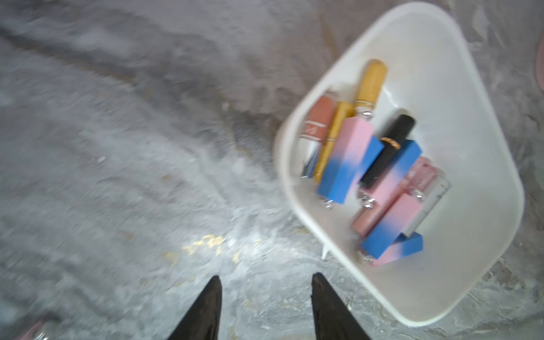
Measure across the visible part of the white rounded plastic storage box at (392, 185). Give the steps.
Physical size ≈ 17.4 cm
Edges: (330, 251), (485, 90)
Size in pixels = √((485 − 330)² + (251 − 90)²) = 223 px
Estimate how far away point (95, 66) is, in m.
0.145
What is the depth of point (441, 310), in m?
0.188
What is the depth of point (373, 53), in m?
0.191
